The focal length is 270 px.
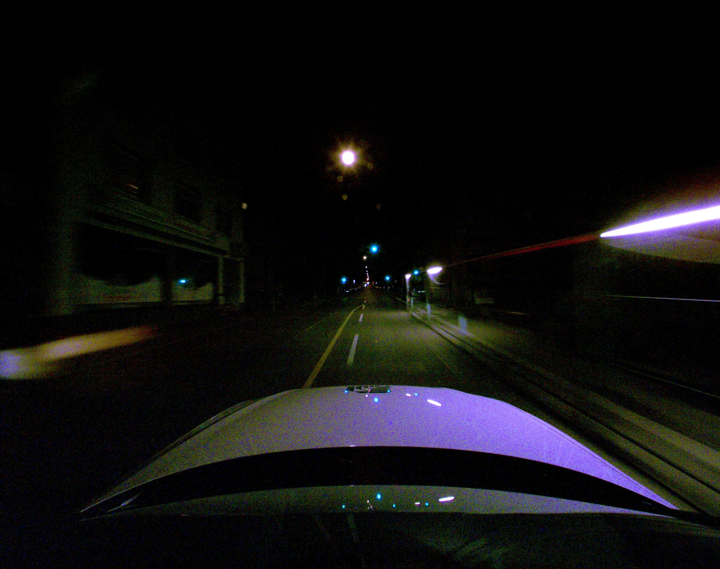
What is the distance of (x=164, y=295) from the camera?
1081 centimetres

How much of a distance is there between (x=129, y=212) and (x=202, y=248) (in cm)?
411

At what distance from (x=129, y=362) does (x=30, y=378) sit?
1419 millimetres

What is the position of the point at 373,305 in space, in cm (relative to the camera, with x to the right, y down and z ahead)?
(65, 165, 2008)

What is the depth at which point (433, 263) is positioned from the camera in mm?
28502

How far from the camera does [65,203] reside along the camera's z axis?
7277 mm

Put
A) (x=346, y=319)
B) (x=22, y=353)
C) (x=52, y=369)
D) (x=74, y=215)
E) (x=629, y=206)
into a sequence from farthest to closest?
(x=629, y=206)
(x=346, y=319)
(x=74, y=215)
(x=22, y=353)
(x=52, y=369)

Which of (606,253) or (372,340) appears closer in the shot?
(372,340)

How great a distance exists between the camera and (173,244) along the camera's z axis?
11260 mm

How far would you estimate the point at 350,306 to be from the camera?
1981 centimetres

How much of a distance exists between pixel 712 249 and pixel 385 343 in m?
22.5

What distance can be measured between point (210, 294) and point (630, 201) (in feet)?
101

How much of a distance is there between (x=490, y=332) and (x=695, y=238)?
18.7 m

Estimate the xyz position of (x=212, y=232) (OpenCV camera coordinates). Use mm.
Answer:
(-8017, -2643, 14192)

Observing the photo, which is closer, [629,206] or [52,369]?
[52,369]

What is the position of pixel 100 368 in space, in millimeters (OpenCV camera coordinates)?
(-5615, 1795, 5716)

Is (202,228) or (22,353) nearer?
(22,353)

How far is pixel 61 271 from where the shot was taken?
23.3ft

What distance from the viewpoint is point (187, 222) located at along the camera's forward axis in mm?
12088

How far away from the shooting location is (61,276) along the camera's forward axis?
7.11 metres

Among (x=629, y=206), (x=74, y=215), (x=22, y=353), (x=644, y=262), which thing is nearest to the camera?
(x=22, y=353)

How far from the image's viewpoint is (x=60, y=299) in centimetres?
706

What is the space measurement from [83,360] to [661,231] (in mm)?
26945
